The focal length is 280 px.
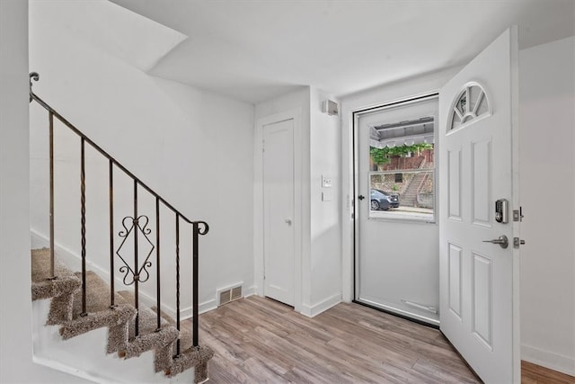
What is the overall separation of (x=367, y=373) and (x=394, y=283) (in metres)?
1.15

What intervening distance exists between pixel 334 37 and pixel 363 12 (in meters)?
0.30

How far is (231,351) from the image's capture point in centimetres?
218

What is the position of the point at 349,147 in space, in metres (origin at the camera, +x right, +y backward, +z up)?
(0.69, -3.11, 0.50)

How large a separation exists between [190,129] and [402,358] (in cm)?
271

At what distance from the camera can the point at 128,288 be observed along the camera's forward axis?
2449 mm

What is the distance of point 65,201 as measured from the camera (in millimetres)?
2104

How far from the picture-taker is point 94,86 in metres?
2.22

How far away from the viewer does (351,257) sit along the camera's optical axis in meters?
3.15

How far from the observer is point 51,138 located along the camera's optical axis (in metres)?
1.34

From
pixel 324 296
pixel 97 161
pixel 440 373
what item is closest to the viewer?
pixel 440 373

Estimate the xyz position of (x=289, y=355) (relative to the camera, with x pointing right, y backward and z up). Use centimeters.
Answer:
(2, -212, -124)

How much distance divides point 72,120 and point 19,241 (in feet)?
4.84

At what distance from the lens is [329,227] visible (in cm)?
304

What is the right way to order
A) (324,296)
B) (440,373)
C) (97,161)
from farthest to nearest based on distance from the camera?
(324,296), (97,161), (440,373)

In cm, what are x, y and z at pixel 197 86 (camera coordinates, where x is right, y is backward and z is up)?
(-91, -281, 106)

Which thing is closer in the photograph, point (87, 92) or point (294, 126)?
point (87, 92)

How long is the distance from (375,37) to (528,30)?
3.24ft

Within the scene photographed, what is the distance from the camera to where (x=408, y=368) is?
1970mm

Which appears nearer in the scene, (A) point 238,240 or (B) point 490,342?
(B) point 490,342

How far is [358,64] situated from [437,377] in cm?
240

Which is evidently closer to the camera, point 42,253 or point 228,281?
point 42,253

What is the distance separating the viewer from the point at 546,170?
1.99 metres
